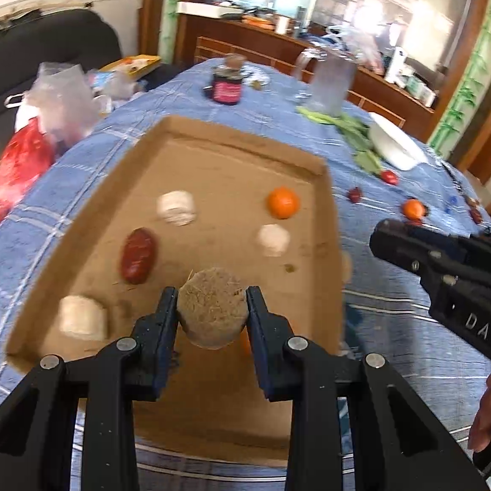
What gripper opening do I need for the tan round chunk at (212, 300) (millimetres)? 28 mm
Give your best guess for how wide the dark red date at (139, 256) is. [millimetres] 25 mm
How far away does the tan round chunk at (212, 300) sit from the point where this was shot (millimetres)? 104 mm
